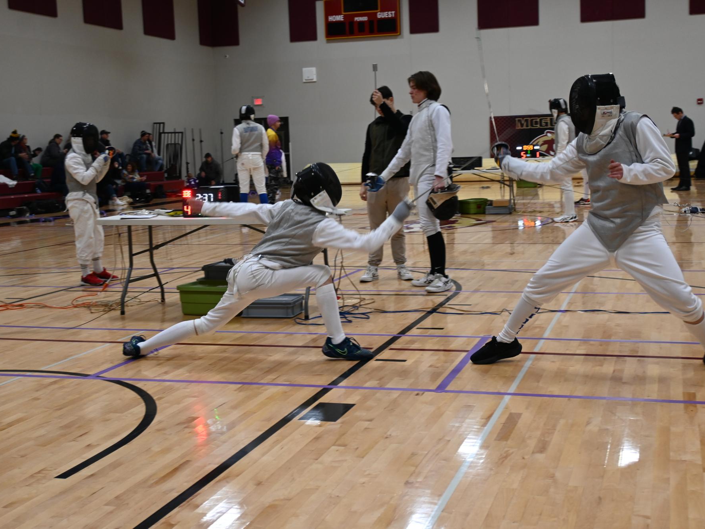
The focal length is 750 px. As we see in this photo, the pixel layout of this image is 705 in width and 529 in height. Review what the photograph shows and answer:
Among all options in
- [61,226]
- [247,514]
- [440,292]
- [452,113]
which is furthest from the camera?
[452,113]

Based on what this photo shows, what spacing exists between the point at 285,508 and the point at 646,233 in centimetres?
201

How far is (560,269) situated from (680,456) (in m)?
1.09

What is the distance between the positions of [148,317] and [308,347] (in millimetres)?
1514

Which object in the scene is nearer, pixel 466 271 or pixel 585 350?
pixel 585 350

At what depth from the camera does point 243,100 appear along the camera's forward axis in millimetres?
21119

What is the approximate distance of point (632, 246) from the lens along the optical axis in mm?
3310

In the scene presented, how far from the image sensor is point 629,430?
2.85 meters

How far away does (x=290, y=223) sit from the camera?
12.5 feet

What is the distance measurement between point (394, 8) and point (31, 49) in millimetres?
8737

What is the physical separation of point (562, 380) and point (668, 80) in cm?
1634

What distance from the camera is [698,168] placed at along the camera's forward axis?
16.6m

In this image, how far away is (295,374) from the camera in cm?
380

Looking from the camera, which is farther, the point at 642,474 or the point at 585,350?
the point at 585,350

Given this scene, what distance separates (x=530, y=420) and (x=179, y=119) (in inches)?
722

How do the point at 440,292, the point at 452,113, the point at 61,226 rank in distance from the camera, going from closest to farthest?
the point at 440,292 → the point at 61,226 → the point at 452,113

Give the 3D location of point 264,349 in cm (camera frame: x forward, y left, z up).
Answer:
(433, 51, -49)

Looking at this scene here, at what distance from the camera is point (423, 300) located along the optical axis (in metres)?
5.39

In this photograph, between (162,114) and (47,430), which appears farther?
(162,114)

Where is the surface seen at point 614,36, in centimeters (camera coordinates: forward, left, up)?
(1789, -630, 549)

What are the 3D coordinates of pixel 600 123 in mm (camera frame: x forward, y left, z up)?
(3353, -1121, 636)

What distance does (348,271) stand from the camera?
6704mm

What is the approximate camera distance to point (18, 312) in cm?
565
